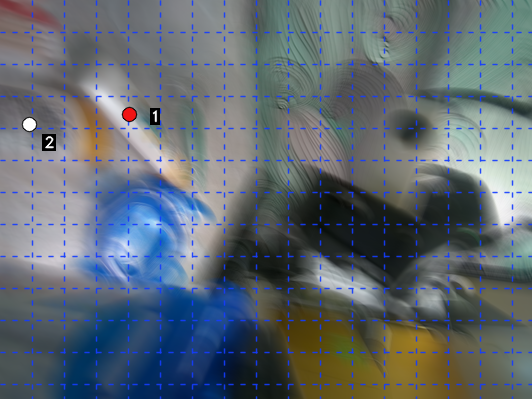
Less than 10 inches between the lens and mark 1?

Yes.

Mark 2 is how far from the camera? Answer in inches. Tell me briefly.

4.3 inches.

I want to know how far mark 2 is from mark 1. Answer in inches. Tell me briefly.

About 2.6 inches, straight-line.

